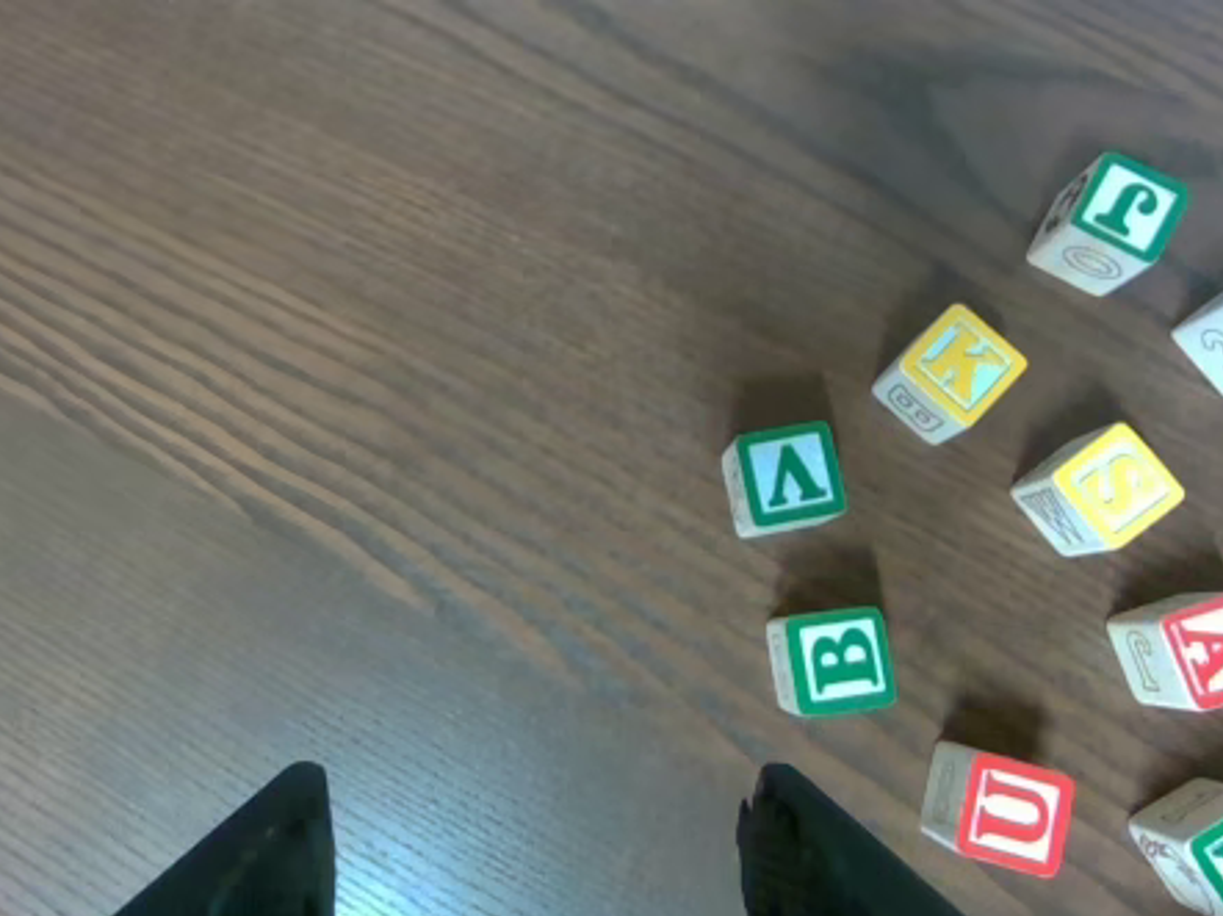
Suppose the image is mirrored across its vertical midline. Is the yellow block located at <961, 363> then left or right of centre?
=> left
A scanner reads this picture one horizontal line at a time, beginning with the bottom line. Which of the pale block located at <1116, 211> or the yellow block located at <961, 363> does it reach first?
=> the yellow block
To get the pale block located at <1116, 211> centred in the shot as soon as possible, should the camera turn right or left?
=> right
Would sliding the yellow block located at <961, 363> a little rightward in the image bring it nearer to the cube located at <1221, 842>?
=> yes
